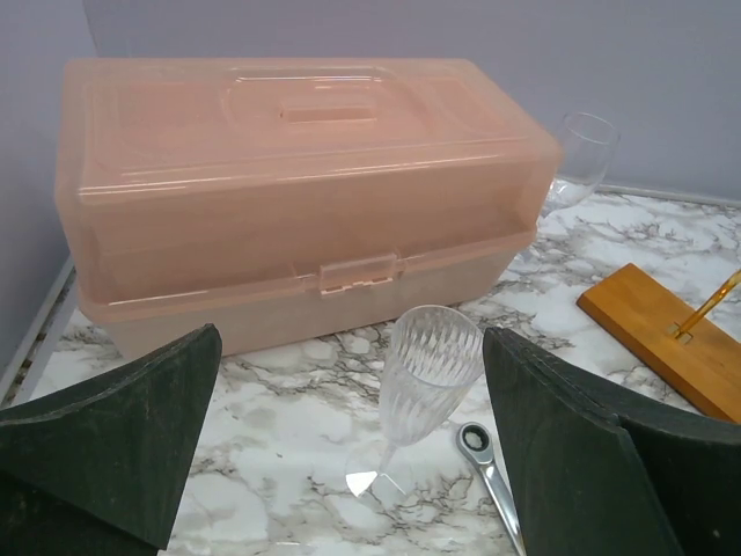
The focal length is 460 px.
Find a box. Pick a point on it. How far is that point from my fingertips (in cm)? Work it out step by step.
Where the fingertips would meet: at (354, 340), depth: about 14.9 cm
Box: at (279, 202), depth: about 32.8 cm
Ahead = object depth - fingertip depth = 32.8 - 14.9 = 17.9 cm
Right of the fingertips: about -6.2 cm
Down from the fingertips: about -7.8 cm
Distance = sqrt(ahead^2 + right^2 + down^2) = sqrt(17.9^2 + (-6.2)^2 + (-7.8)^2) = 20.5 cm
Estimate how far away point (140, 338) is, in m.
0.370
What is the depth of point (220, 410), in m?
0.414
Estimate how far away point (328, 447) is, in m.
0.408
